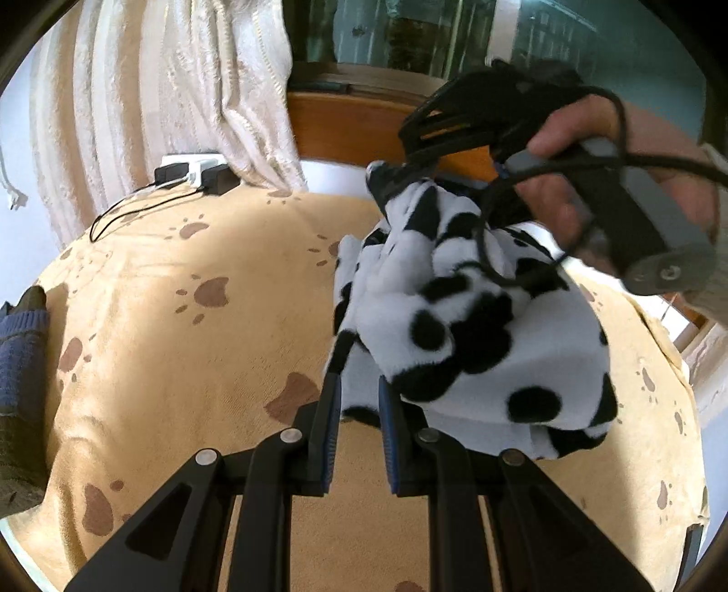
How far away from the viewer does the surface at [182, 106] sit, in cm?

31.7 cm.

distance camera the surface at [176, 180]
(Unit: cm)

37.3 cm.

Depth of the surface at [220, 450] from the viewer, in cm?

14.2 cm.

